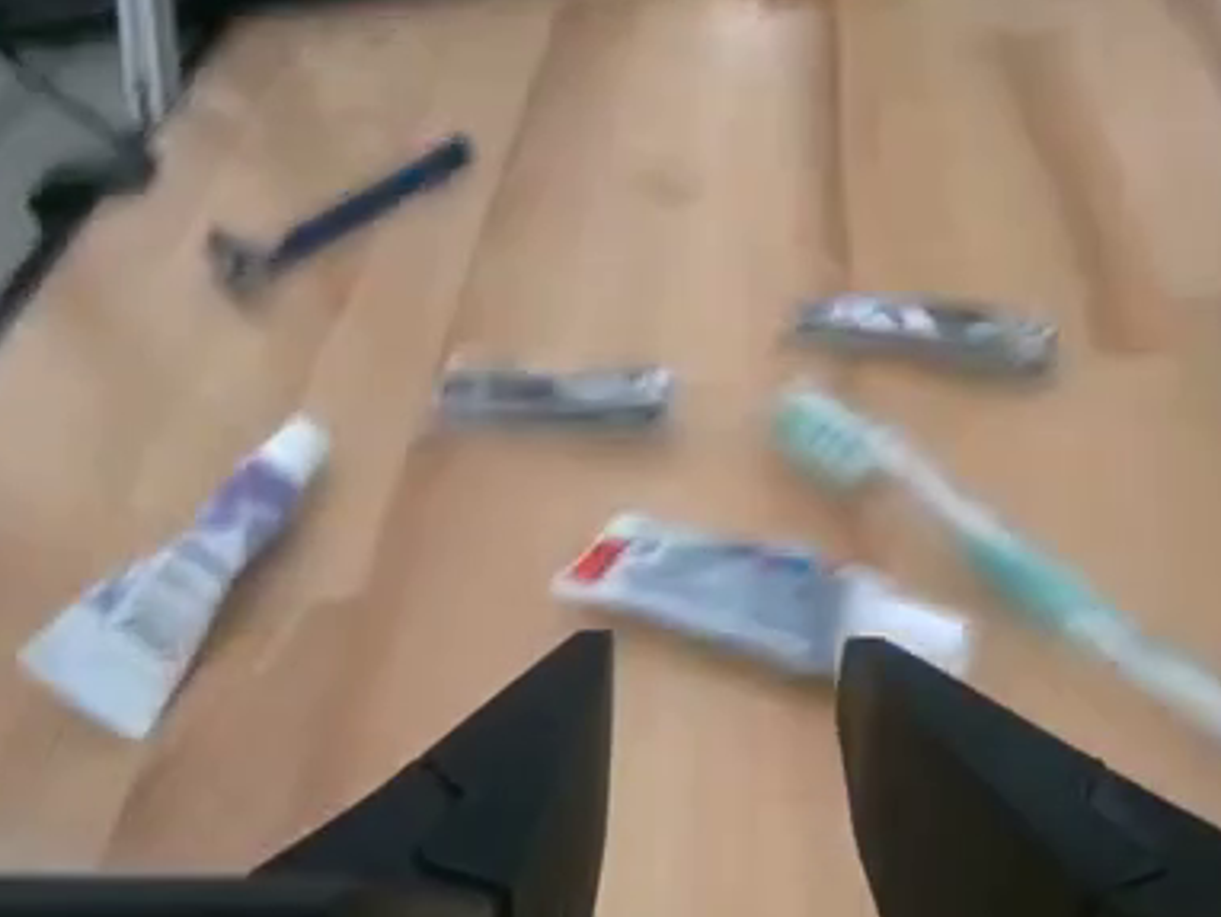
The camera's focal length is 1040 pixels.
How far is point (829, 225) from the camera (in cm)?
36.1
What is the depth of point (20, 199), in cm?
48.6
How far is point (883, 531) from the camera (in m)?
0.269
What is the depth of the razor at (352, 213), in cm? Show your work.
Real span ≈ 9.9 cm
Endpoints: (216, 267), (449, 176)
Span in the image = √((449 − 216)² + (267 − 176)²) = 250 px
Distance = focal length × real span ÷ span in the image = 1040 × 9.9 ÷ 250 = 41.2 cm
